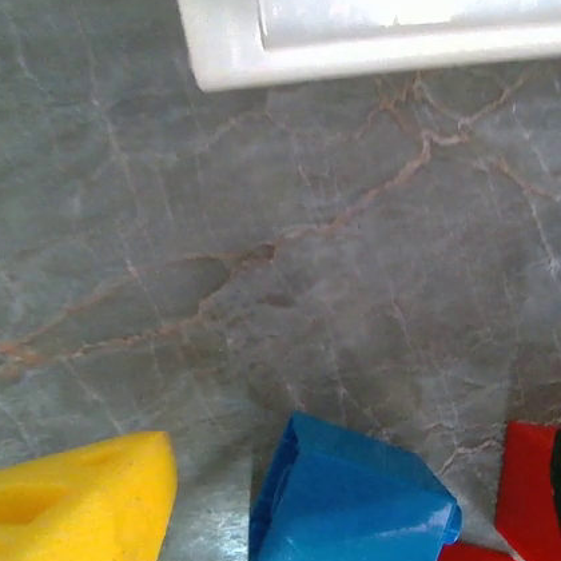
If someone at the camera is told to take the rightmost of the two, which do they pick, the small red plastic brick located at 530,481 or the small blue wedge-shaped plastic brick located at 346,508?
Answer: the small red plastic brick
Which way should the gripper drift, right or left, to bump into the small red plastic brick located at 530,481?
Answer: right
